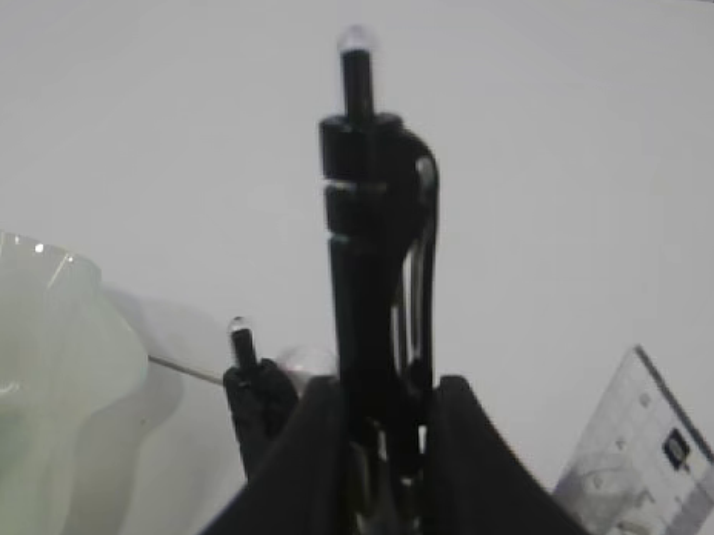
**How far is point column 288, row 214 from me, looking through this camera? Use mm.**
About 437 mm from the camera.

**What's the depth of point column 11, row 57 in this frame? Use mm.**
640 mm or so.

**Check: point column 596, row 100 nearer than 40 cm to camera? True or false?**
False

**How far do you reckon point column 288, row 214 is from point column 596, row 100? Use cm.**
roughly 24.4 cm

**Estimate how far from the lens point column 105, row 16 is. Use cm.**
70.5 cm, roughly.

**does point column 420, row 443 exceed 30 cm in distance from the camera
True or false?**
False

